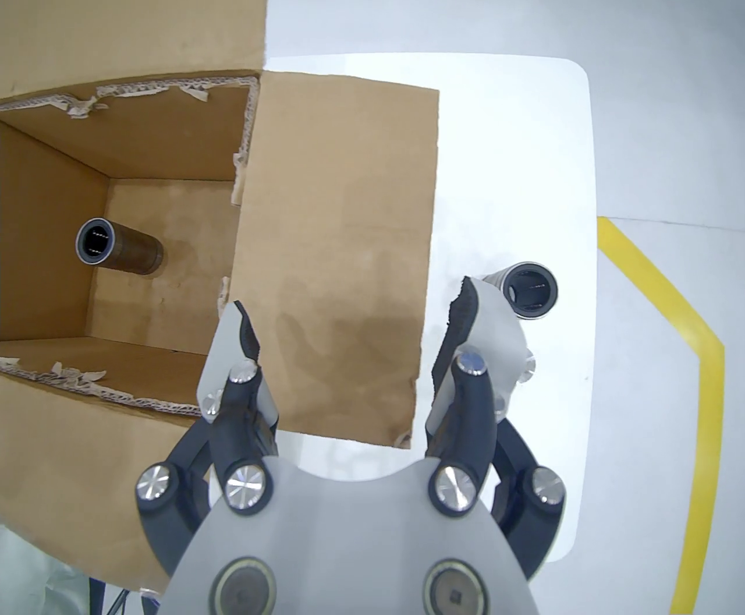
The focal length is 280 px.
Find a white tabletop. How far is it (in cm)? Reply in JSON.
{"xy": [512, 145], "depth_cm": 31.7}
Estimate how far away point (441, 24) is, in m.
1.01
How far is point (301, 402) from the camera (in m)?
0.16
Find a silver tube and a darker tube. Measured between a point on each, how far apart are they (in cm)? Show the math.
Silver tube: at (528, 287), depth ≈ 26.3 cm
Darker tube: at (115, 250), depth ≈ 27.8 cm
Gap across the image ≈ 42.0 cm
Depth gap = 27.8 − 26.3 = 1.5 cm
Straight-line distance = √(gap across the image² + depth gap²) = √(42.0² + 1.5²) = 42.0 cm
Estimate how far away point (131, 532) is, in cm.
16.2
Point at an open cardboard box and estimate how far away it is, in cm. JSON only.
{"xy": [115, 419], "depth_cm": 16.8}
